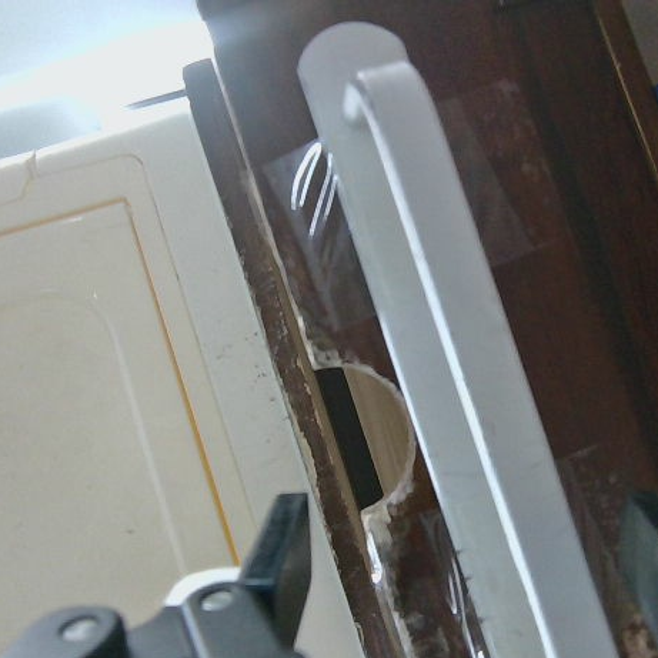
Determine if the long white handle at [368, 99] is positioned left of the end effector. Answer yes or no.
yes

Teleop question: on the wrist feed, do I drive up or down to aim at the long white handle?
up

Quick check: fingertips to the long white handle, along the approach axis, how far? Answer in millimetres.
roughly 6 mm

